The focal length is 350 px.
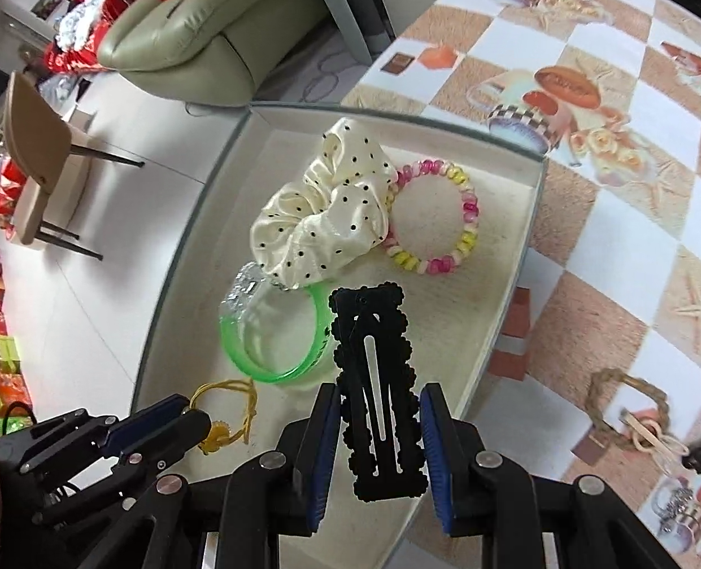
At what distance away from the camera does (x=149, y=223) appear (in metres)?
1.162

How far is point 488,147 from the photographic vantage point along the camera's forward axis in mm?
175

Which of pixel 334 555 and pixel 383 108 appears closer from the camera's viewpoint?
pixel 334 555

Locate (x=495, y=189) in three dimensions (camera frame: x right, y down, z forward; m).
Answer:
(0.087, -0.059, 0.194)

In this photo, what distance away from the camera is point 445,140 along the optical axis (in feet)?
0.620

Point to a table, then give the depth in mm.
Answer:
(642, 284), 153 mm

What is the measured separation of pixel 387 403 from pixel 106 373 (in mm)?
1459

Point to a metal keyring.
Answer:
(676, 504)

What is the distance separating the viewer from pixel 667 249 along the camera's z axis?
0.149 m

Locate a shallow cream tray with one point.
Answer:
(507,284)

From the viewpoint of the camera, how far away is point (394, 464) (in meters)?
0.113

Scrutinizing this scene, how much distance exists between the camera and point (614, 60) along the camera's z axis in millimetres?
178

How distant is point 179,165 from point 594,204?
1.343 m

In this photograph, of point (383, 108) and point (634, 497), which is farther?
point (383, 108)

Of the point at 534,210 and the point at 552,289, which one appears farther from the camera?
the point at 552,289

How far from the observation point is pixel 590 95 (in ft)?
0.602

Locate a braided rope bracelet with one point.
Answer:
(628, 408)

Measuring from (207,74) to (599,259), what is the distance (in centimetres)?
97.4

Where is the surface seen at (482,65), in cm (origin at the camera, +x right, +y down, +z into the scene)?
(9.7, -17.2, 21.7)

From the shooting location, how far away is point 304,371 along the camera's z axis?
19.7cm

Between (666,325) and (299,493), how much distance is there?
21.5 centimetres
